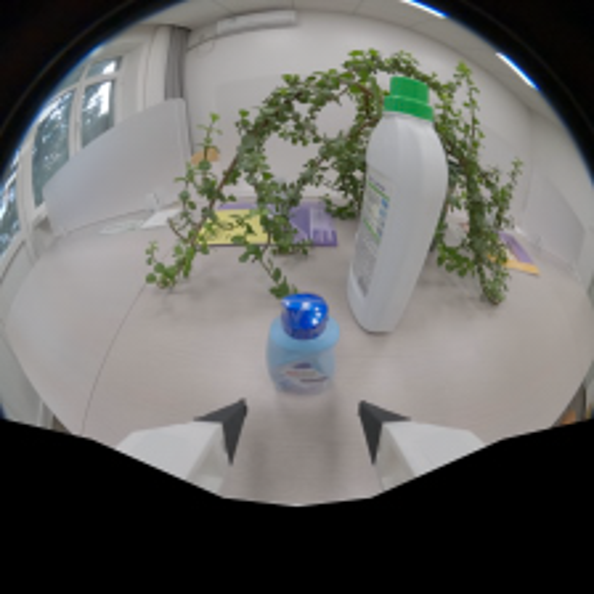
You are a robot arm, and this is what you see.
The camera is 20.8 cm above the tabletop.
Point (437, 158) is 19.1 cm above the tabletop.
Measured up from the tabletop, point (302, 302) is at 11.3 cm.
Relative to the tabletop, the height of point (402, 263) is 10.0 cm.
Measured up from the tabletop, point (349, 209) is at 1.5 cm.
